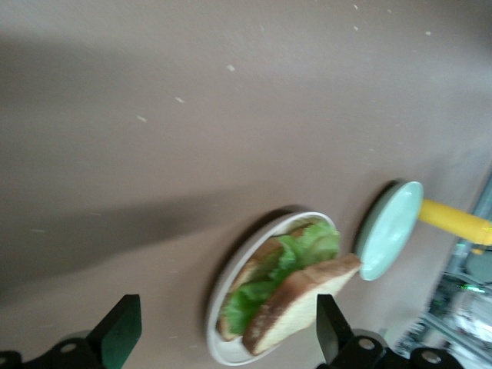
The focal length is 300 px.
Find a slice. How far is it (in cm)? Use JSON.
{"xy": [287, 313], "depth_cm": 25.0}
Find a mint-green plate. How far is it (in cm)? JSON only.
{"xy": [388, 224], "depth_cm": 56.6}
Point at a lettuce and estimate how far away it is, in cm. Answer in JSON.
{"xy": [317, 246], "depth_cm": 34.2}
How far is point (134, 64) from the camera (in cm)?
17.6
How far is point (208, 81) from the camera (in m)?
0.21
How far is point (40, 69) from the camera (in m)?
0.15
